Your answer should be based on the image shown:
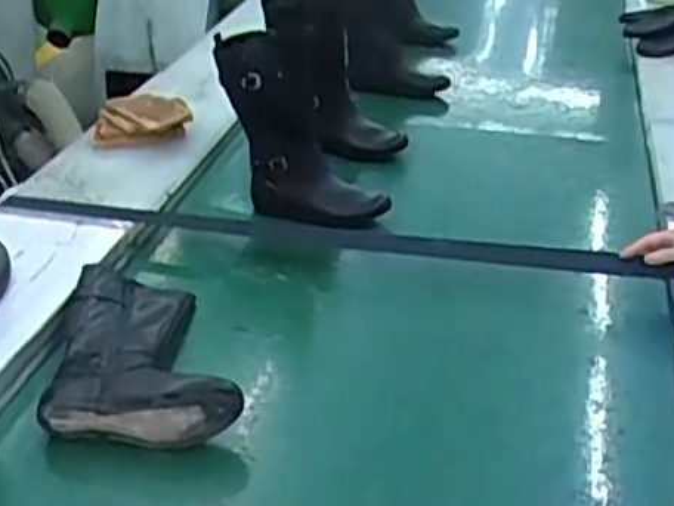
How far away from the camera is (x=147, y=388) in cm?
112.3

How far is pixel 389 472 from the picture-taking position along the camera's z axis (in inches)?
44.71

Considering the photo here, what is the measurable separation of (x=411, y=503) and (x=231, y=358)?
1.207ft

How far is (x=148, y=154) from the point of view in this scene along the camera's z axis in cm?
184.4

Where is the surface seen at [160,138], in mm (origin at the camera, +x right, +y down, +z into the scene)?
(-361, -234, 1905)

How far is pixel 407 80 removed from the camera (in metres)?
2.398

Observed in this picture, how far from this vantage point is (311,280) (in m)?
1.533

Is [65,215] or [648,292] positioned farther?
[65,215]

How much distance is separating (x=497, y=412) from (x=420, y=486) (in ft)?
0.536

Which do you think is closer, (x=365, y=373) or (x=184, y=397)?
(x=184, y=397)

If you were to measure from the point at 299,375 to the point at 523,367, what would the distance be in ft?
1.008

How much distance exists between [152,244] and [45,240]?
0.181 meters

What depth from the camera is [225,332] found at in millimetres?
1406

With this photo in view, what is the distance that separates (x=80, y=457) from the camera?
1136 millimetres

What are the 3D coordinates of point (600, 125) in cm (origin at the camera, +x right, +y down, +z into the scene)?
(71.2, -34.5, 253.3)

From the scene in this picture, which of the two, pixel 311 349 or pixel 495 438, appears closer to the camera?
pixel 495 438

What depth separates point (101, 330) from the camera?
1279 mm

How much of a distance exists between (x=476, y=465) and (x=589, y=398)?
213 millimetres

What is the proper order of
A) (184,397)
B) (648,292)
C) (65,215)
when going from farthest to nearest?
1. (65,215)
2. (648,292)
3. (184,397)

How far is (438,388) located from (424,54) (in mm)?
1636

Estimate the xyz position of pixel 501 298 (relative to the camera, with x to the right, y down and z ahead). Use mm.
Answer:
(251, 69, 1428)

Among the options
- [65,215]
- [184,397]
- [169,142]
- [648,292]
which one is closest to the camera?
[184,397]

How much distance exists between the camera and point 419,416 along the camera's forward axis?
3.998ft
